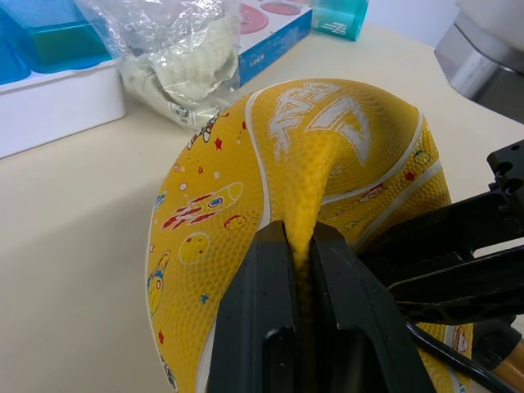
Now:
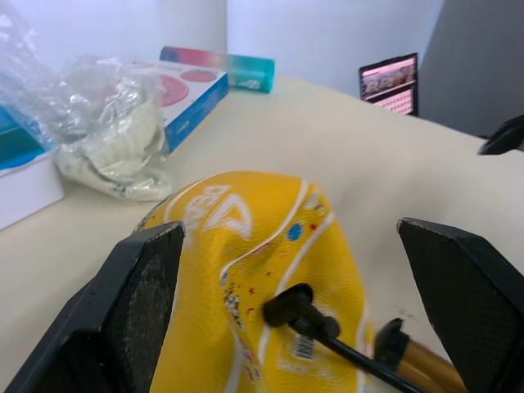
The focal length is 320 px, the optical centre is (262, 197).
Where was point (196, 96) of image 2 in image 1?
[276, 28]
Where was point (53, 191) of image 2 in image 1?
[114, 106]
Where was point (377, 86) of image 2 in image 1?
hidden
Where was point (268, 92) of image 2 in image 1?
[353, 39]
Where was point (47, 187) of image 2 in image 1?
[108, 100]
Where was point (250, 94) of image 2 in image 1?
[332, 39]
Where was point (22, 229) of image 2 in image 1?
[79, 141]
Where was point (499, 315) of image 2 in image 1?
on the gripper
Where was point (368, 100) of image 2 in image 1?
hidden
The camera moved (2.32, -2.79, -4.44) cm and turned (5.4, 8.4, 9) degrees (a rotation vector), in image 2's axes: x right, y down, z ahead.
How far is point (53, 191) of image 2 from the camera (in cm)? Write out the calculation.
In image 1: (114, 106)
Lens distortion: small
Without the rotation = (114, 106) rotated by (-5.4, -8.4, -9) degrees = (45, 161)
Parallax in y = 161 - 191 = -30 px
Pixels from centre = 161 - 197 = -36 px
Depth = (focal length · move down - pixels from centre · move ahead) / parallax = (320 · (-2.79) - (-36) · (-4.44)) / (-30) = (-892.8 - 159.84) / (-30) = -1052.64 / (-30) = 35.1 cm
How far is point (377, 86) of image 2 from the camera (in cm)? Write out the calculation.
In image 1: hidden, so can't triangulate
Depth by eye ≈ 81.3 cm
